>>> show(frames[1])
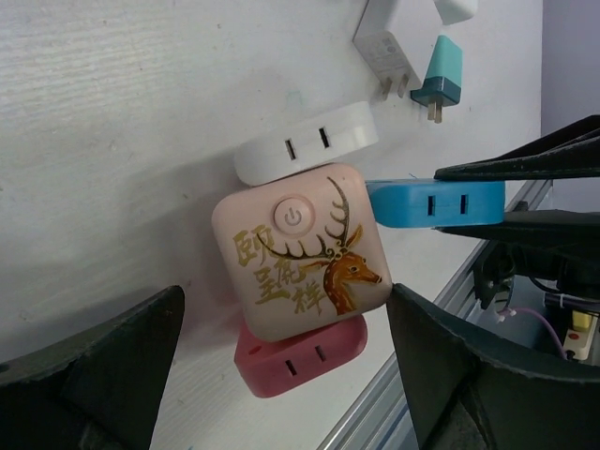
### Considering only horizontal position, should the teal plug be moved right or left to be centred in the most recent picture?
left

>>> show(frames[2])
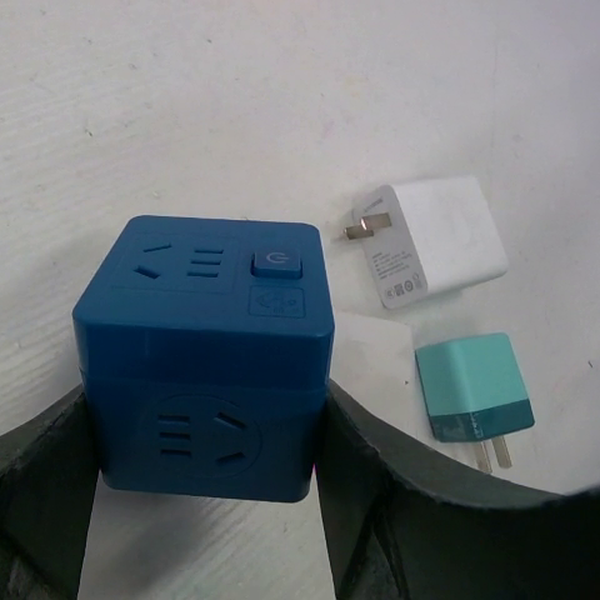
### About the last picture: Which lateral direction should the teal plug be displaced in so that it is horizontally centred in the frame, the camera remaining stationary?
left

